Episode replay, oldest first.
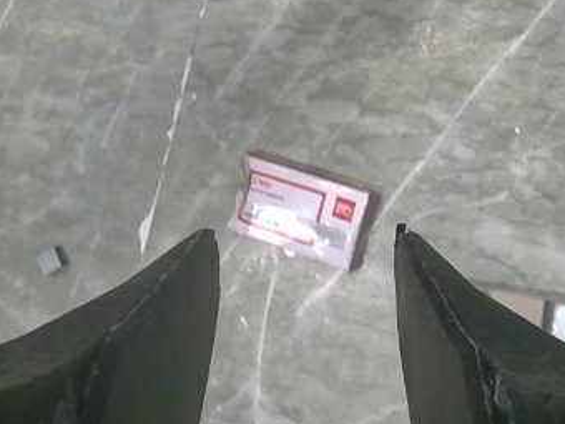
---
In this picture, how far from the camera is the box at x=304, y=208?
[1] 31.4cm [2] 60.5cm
1
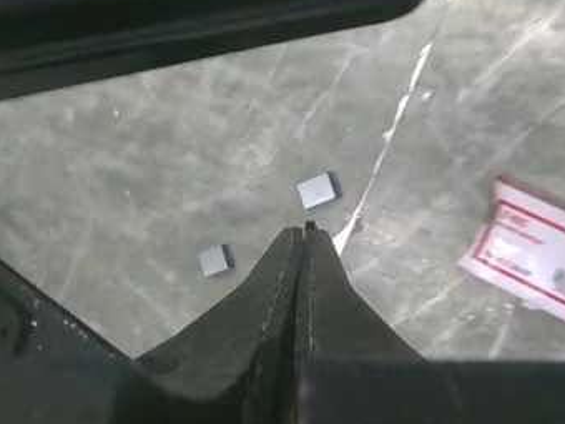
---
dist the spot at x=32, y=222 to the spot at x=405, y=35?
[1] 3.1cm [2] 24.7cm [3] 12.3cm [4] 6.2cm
2
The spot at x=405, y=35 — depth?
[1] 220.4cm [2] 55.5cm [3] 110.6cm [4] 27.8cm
4
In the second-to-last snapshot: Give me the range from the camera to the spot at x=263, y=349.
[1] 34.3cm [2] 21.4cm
1
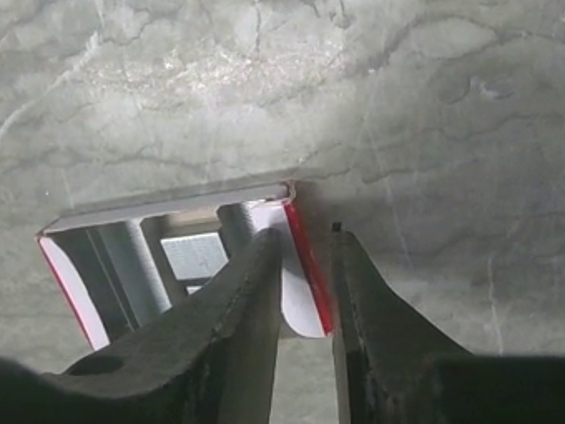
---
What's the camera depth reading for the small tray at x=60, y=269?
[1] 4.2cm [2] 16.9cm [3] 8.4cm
2
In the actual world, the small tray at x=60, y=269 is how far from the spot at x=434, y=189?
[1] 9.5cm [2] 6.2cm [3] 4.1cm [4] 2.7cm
1
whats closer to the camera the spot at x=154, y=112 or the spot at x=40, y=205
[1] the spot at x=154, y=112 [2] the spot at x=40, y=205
1
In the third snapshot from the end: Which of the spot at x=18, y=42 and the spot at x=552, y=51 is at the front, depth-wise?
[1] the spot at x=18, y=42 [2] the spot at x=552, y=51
2
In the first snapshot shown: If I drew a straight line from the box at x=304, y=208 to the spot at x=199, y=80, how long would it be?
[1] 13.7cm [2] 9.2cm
2
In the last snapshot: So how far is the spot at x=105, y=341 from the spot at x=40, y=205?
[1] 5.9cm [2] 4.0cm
2
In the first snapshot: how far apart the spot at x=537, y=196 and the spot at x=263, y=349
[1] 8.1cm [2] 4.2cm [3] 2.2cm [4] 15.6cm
4
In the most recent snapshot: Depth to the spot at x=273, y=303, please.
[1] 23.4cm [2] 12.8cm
2
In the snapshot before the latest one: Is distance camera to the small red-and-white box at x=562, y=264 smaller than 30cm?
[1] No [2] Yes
2
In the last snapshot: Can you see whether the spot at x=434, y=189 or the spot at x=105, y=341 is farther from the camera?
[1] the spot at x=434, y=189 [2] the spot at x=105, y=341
2
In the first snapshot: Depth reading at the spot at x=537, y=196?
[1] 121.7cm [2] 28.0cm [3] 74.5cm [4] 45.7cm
2
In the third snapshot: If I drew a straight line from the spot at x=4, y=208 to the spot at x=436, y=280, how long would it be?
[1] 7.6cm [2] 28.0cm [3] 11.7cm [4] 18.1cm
3
